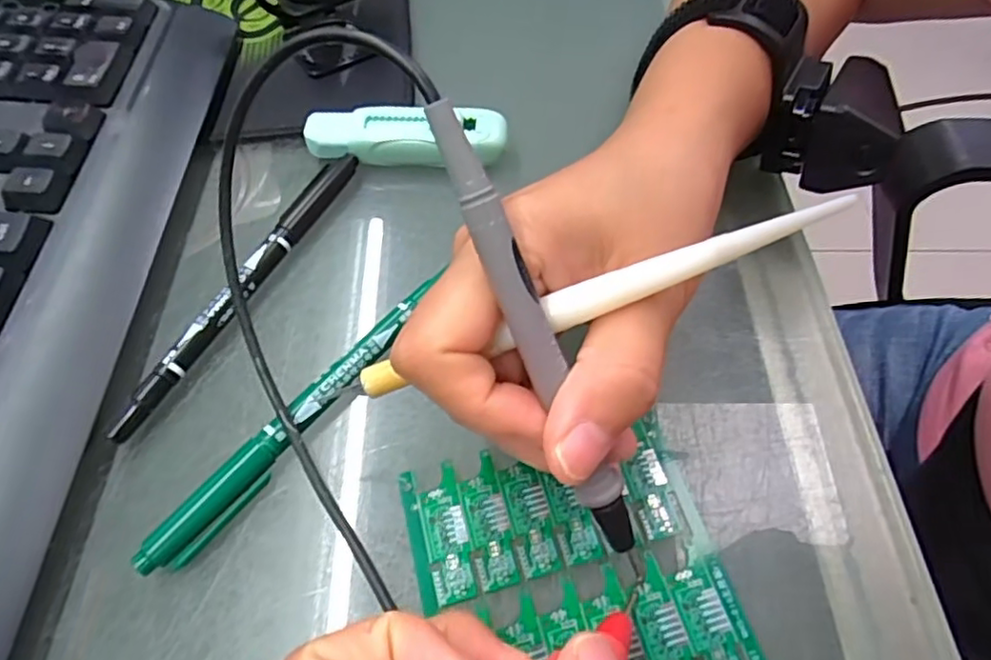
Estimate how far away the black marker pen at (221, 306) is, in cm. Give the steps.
Opposite edges: (350, 156), (111, 442)
Actual size across the line of sight ≈ 14.3 cm
Size in pixels = √((350 − 111)² + (442 − 156)²) = 373 px
Focal length ≈ 640 px
Depth = focal length × actual size / size in pixels = 640 × 14.3 / 373 = 24.5 cm
